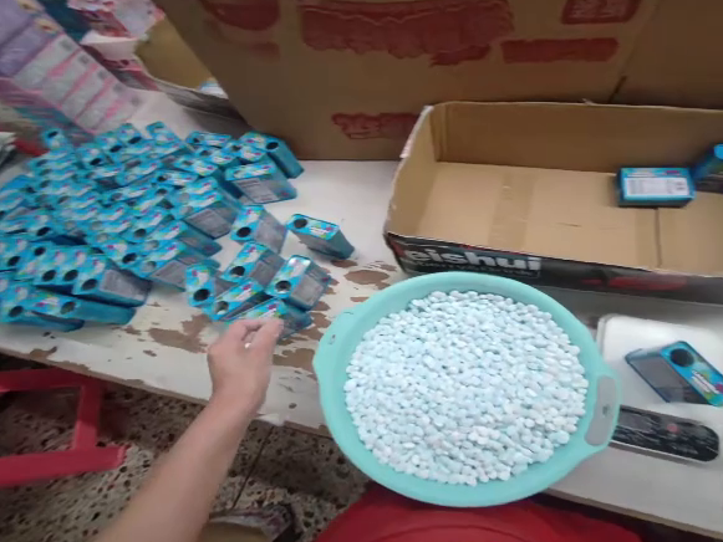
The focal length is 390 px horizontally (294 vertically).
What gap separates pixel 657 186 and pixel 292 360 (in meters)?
0.650

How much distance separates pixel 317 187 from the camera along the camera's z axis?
724 mm

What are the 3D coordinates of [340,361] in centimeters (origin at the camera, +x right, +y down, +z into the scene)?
(-2.1, 13.9, 47.9)

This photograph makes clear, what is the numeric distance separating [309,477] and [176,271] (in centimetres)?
88.2

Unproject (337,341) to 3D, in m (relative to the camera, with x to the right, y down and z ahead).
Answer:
(-0.024, 0.108, 0.476)

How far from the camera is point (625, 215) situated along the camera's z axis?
1.843ft

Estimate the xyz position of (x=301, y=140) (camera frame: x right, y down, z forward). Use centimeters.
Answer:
(-9.9, -29.8, 67.6)

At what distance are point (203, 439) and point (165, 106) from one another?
901 mm

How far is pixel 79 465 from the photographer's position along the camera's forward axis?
1197 mm

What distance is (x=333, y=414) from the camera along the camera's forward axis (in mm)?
444

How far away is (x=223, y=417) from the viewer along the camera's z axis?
0.380 m

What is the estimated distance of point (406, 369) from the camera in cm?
48.0

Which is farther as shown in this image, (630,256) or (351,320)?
(630,256)

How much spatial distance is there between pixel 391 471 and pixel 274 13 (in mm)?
657

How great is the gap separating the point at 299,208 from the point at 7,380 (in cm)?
89.2

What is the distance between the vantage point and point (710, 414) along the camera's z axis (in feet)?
1.370

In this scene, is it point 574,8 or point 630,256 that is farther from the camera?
point 630,256

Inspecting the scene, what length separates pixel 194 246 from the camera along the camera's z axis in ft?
2.175

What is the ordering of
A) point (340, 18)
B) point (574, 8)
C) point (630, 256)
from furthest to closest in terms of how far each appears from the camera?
point (630, 256) → point (340, 18) → point (574, 8)

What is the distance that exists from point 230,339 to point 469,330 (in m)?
0.274

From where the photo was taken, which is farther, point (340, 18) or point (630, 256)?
point (630, 256)

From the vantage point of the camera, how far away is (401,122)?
1.972ft

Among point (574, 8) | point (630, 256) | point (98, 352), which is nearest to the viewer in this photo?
point (574, 8)
